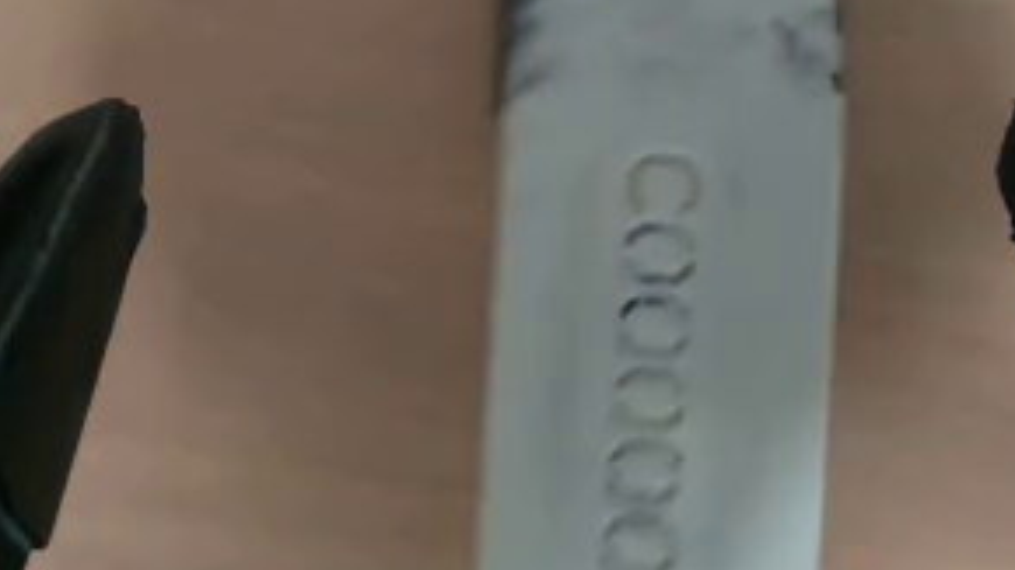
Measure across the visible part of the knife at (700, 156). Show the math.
Actual span ≈ 4.5 cm
Edges: (502, 145), (837, 164)
Span in pixels = √((837 − 502)² + (164 − 145)²) = 336 px
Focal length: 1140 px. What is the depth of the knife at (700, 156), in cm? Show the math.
Depth = focal length × actual span / span in pixels = 1140 × 4.5 / 336 = 15.3 cm
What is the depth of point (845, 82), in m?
0.162
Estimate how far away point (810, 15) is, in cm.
15.2
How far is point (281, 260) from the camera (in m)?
0.160
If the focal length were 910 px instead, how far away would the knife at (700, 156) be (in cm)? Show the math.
Depth = focal length × actual span / span in pixels = 910 × 4.5 / 336 = 12.2 cm
